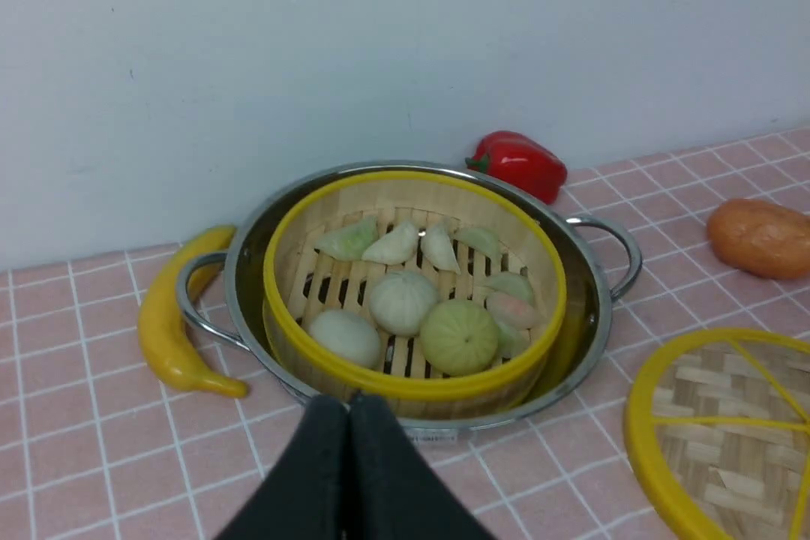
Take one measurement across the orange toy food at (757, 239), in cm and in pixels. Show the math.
Actual size ≈ 6.7 cm
Opposite edges: (756, 276), (760, 200)
Size in pixels = √((760 − 756)² + (276 − 200)²) = 76 px
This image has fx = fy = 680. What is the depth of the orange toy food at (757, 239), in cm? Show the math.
Depth = focal length × actual size ÷ size in pixels = 680 × 6.7 ÷ 76 = 59.9 cm
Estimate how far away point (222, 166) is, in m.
0.574
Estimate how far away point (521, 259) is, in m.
0.536
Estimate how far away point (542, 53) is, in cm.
61.1
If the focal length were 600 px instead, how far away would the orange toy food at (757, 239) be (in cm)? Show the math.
Depth = focal length × actual size ÷ size in pixels = 600 × 6.7 ÷ 76 = 52.9 cm
